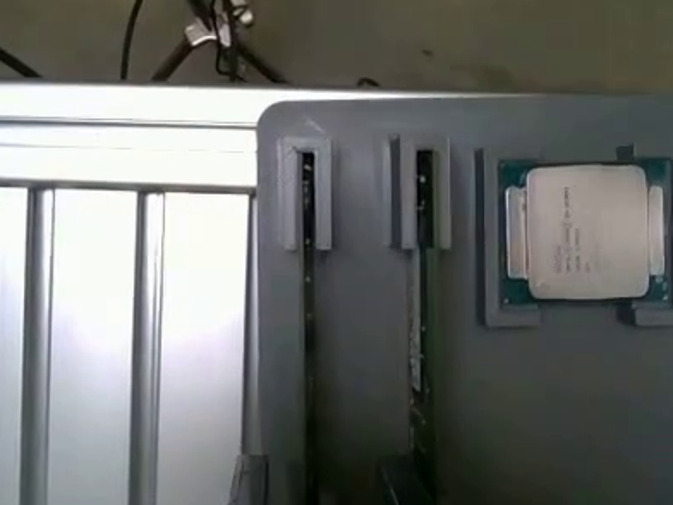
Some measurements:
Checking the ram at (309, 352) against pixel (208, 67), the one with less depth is the ram at (309, 352).
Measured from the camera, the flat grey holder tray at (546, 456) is 237 millimeters away.
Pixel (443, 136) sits 208 millimeters from the camera.
